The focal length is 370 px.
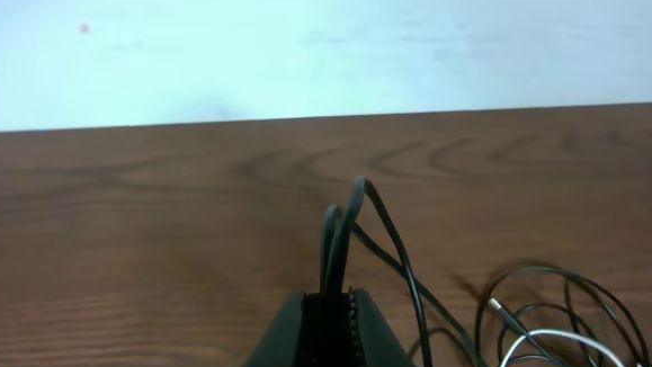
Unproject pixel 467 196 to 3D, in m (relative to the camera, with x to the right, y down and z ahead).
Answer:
(0.209, 0.019, 0.536)

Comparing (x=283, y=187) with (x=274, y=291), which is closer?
(x=274, y=291)

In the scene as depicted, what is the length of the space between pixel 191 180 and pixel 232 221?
94 millimetres

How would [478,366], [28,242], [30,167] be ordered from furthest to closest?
[30,167] → [28,242] → [478,366]

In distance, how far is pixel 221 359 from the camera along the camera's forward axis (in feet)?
1.306

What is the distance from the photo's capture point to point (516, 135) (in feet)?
2.005

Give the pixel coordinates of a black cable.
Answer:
(389, 222)

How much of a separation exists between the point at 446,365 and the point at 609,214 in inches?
13.67

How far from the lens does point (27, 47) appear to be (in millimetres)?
464

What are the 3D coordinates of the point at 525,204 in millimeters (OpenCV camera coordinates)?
(293, 31, 532)

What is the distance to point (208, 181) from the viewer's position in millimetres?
530

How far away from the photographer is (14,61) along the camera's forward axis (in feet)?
1.562

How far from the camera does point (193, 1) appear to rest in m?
0.439

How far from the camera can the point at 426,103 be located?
613 millimetres

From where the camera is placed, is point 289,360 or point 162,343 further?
point 162,343

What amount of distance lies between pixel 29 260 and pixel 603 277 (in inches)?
28.71

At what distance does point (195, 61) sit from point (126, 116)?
0.518ft

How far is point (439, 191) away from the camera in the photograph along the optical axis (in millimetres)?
539
